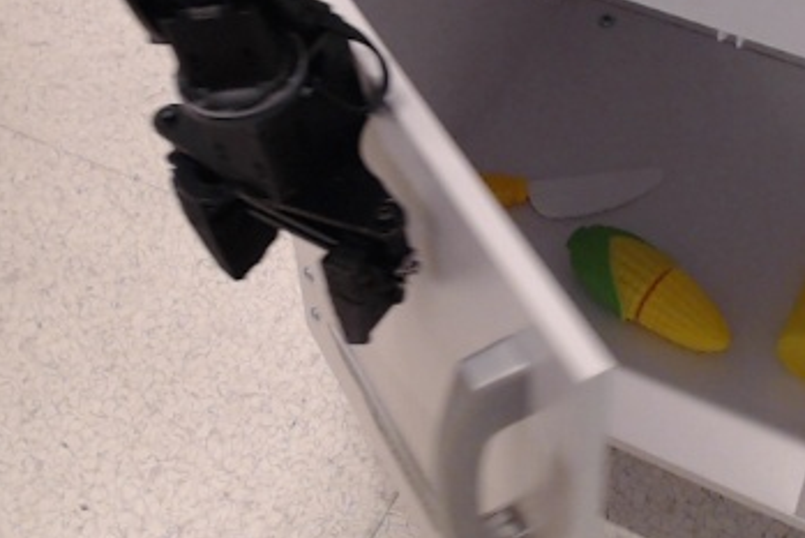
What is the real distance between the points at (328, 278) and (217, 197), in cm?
5.7
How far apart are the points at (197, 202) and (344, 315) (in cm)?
6.4
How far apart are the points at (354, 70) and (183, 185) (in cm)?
7.6
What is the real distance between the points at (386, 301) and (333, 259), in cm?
4.6
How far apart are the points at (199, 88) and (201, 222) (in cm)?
8.7
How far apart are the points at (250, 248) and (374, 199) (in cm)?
8.9
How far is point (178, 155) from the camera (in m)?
0.488
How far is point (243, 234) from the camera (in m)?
0.503
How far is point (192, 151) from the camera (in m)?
0.464
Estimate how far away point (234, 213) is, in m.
0.495
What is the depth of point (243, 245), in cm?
50.5
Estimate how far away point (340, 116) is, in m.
0.450
